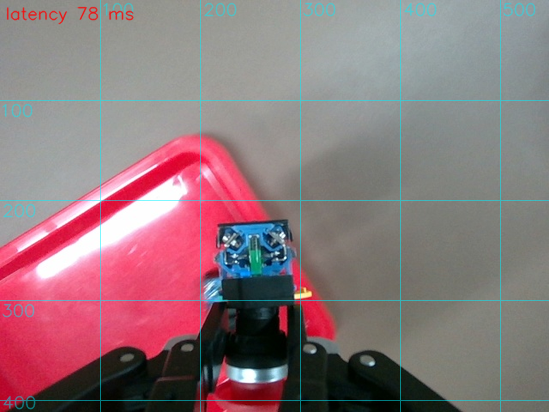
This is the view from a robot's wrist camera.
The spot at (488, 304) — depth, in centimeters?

Around 39.5 cm

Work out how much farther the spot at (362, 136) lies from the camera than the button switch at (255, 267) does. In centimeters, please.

Around 20.2 cm

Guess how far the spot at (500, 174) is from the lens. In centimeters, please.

Around 37.4 cm

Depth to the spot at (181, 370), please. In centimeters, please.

Around 10.2 cm

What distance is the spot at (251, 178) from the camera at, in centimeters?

Around 33.8 cm

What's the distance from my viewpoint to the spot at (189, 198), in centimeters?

Around 33.1 cm

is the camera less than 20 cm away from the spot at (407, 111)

No

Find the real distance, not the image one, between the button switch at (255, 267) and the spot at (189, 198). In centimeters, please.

Around 20.5 cm

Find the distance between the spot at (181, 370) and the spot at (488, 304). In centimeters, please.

Around 41.2 cm

